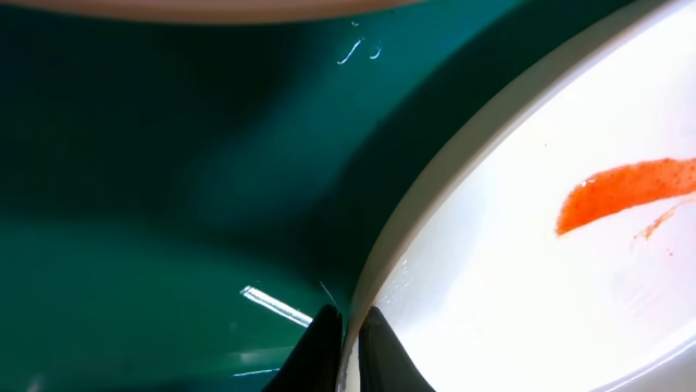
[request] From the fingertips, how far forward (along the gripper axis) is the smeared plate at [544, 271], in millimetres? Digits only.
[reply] 21
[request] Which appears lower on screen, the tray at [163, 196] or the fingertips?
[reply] the fingertips
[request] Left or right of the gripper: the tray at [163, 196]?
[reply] left
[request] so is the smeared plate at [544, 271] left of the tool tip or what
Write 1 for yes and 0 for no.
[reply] 0
